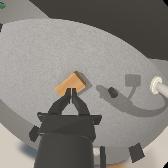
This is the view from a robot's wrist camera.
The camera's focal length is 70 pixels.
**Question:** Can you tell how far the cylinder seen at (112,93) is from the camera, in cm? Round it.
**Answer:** 24 cm or so.

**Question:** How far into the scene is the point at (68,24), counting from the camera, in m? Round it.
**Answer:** About 0.20 m.

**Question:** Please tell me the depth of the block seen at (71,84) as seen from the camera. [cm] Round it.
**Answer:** Estimated at 23 cm.

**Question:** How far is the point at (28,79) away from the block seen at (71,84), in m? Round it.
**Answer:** About 0.22 m.

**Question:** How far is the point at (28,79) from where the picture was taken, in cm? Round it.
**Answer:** I'd estimate 27 cm.

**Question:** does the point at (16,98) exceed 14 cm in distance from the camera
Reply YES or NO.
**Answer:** YES

